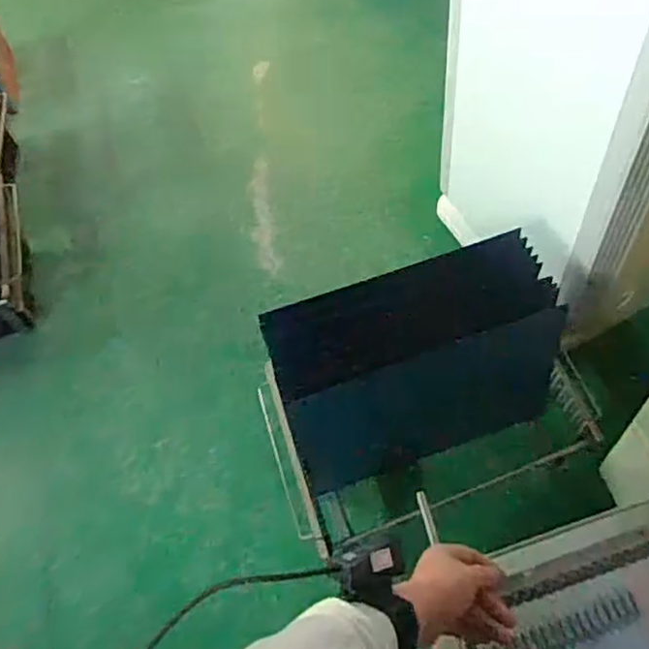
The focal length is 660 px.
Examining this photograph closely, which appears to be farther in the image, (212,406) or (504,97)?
(212,406)

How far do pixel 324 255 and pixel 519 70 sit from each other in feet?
3.220

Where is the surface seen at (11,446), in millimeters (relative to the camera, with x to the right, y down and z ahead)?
(-739, 272, 1713)

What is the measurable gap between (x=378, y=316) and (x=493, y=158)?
462 millimetres

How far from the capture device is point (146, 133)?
2.175 meters

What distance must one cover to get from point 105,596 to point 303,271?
3.330 ft

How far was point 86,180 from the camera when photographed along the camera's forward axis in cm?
211.6

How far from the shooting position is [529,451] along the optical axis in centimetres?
142.4

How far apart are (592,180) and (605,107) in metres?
0.175

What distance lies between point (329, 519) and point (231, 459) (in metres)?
0.281

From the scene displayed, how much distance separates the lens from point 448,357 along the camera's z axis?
57.81 inches

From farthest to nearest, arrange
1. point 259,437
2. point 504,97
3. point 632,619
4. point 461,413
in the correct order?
point 259,437 > point 461,413 > point 504,97 > point 632,619

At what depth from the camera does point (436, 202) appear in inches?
77.82

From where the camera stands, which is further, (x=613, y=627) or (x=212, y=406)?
(x=212, y=406)

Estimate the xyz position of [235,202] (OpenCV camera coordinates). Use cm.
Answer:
(-28.8, -41.8, 220.0)

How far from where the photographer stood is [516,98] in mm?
1301

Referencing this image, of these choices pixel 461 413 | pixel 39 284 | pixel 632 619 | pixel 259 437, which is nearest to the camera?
pixel 632 619

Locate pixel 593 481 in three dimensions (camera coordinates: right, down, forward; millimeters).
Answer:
(560, 315, 1389)

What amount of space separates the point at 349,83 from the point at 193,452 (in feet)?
4.915

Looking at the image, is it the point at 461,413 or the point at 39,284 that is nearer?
the point at 461,413

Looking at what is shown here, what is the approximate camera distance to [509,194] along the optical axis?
1.508m

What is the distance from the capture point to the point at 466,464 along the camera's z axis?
4.833ft

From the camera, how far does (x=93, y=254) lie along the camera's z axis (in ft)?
6.751
